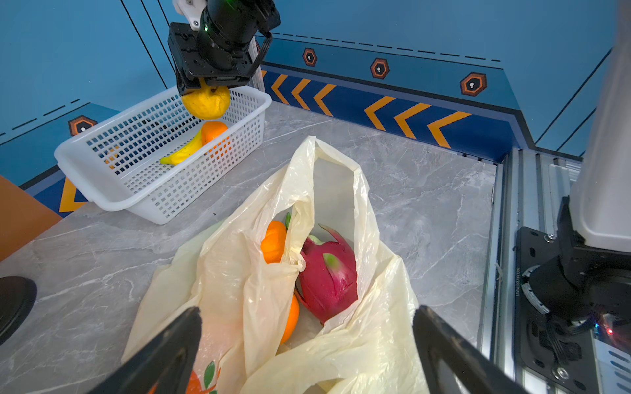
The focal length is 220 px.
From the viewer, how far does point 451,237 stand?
362mm

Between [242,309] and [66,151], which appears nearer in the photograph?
[242,309]

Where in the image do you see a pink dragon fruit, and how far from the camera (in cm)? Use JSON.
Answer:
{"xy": [327, 273], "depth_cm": 25.3}

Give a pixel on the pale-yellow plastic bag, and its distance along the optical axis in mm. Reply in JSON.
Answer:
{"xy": [238, 290], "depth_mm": 194}

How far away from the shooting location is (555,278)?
257 millimetres

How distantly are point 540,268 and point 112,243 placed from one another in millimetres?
658

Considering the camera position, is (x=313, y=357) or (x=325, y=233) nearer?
(x=313, y=357)

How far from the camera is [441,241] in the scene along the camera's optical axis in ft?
1.176

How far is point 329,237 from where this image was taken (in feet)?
1.090

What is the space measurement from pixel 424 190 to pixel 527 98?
0.834ft

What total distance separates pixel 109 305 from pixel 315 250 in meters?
0.320

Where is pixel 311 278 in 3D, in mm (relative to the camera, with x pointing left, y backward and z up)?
(-3, -262, -95)

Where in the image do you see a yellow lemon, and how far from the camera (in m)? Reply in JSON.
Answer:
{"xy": [207, 100], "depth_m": 0.339}

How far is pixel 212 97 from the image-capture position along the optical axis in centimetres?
34.2

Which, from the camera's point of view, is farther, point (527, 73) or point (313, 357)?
point (527, 73)

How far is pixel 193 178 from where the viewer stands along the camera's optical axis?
0.400m

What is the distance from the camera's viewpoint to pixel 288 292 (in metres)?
0.227

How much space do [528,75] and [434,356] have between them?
1.773ft

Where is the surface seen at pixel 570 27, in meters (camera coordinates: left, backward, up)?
(-0.408, -0.344, 0.240)

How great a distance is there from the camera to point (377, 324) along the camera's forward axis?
209 mm
